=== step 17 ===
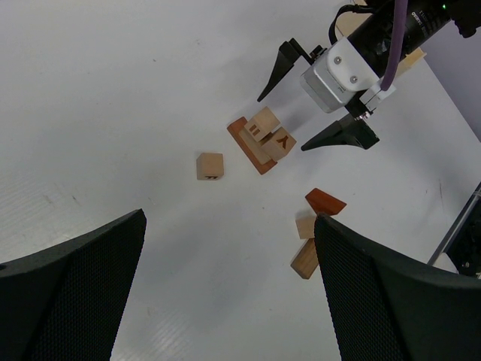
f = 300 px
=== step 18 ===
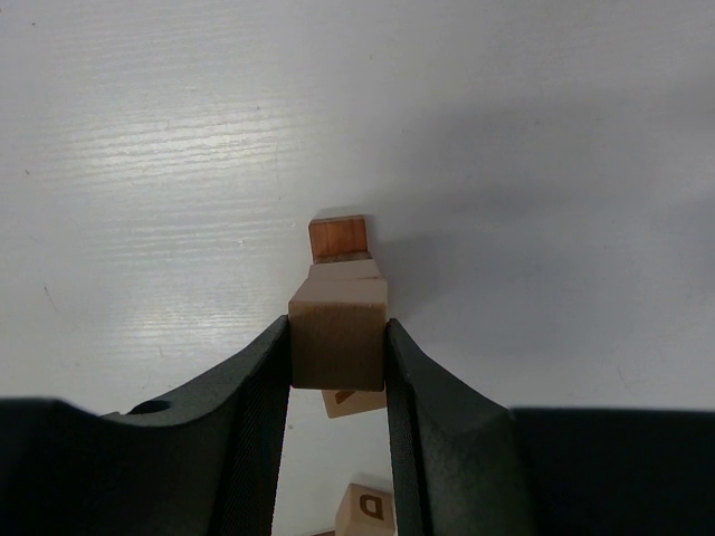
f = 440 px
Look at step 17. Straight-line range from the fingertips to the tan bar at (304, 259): 31.5 cm.
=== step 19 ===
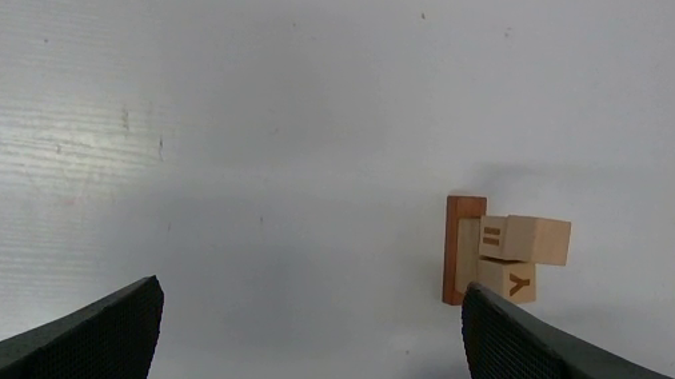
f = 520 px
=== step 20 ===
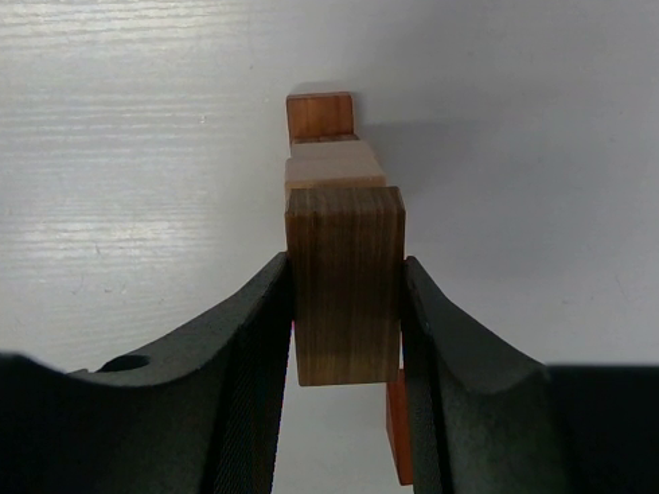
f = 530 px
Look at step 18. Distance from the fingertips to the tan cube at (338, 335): 1.3 cm.
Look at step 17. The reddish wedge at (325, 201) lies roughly 34.2 cm from the fingertips.
